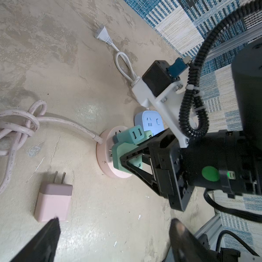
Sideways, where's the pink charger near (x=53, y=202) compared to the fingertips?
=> 83 mm left.
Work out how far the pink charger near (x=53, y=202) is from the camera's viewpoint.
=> Around 201 mm.
